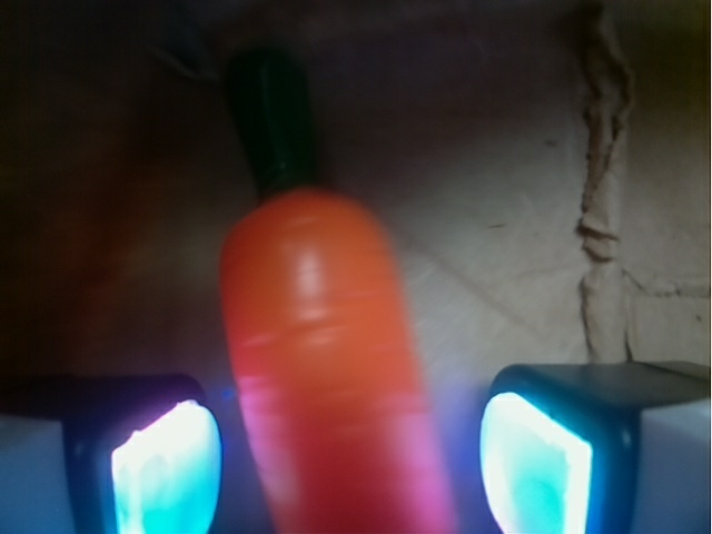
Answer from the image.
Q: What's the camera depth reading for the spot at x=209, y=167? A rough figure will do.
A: 10 centimetres
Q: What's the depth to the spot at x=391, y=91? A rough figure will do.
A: 10 centimetres
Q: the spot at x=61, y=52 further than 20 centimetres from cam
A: No
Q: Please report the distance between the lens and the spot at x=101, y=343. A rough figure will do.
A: 9 centimetres
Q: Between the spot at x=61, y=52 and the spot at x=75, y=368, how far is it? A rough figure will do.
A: 11 centimetres
